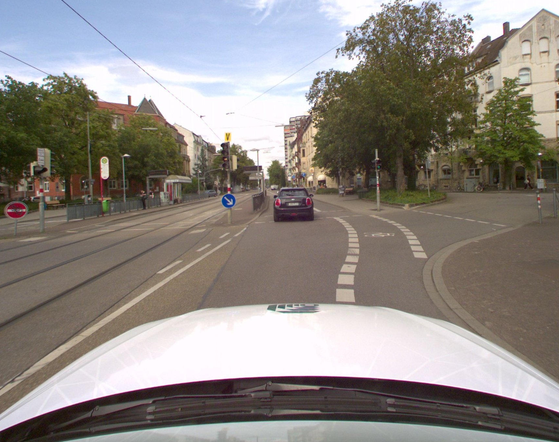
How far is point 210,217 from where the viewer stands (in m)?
17.3

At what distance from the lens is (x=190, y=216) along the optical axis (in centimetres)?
1882

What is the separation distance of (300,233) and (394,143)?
15291 mm

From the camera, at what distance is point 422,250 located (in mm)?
7177

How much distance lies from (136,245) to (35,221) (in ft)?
58.0

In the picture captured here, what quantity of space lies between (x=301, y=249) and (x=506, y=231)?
622 cm

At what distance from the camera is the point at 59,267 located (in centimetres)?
697

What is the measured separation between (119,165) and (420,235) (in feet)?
140

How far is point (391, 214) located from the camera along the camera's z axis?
1432cm

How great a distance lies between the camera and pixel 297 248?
25.0 ft

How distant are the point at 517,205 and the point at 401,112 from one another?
821 centimetres

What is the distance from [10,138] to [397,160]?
3030 centimetres

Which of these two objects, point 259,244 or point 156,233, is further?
point 156,233

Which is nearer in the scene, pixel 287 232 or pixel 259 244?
pixel 259 244

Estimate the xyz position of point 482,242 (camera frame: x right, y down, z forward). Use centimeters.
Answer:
(496, 50, 766)

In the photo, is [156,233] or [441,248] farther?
[156,233]

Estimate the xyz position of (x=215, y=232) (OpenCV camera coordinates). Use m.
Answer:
(-2.16, 0.35, 10.92)

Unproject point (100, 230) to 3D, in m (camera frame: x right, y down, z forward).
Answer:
(-7.46, 0.35, 13.63)

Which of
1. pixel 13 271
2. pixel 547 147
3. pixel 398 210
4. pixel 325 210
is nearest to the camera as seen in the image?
pixel 13 271

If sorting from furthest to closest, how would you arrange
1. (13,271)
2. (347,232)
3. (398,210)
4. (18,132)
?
(18,132) → (398,210) → (347,232) → (13,271)

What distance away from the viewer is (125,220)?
17.9 metres

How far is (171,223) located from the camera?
15.3 metres

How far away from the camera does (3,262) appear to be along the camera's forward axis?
7825 mm
